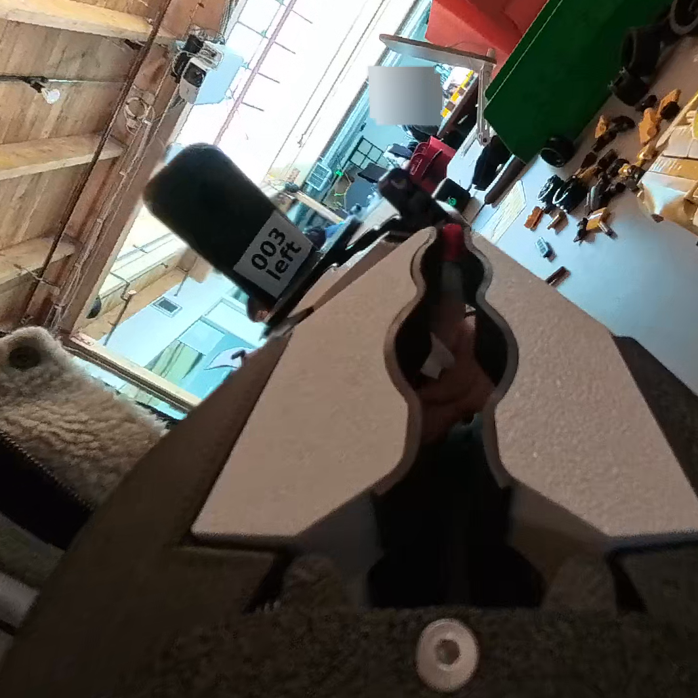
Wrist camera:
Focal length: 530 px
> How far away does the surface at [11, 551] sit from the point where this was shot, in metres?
0.299 metres.
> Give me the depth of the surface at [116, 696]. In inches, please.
2.2 inches.
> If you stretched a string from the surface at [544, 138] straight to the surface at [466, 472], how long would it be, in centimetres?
41.1 centimetres.
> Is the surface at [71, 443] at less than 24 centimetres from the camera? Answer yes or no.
No.
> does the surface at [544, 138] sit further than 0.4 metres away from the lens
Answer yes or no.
Yes.
